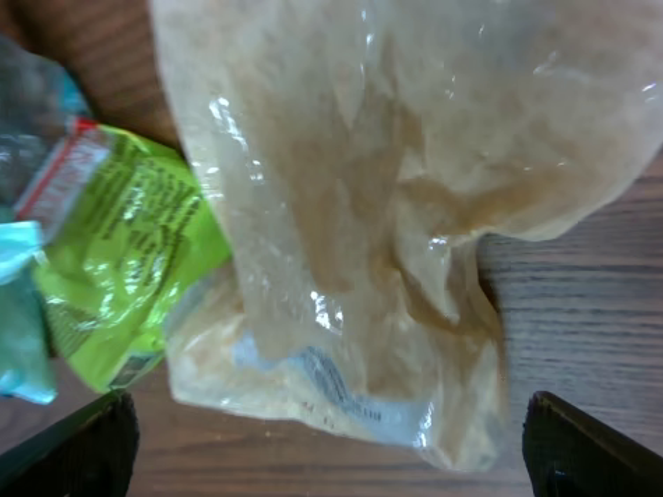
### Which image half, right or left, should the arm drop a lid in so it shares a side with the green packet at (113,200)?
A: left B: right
A: left

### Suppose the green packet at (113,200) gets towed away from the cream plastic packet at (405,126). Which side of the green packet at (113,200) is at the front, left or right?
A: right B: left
B: left

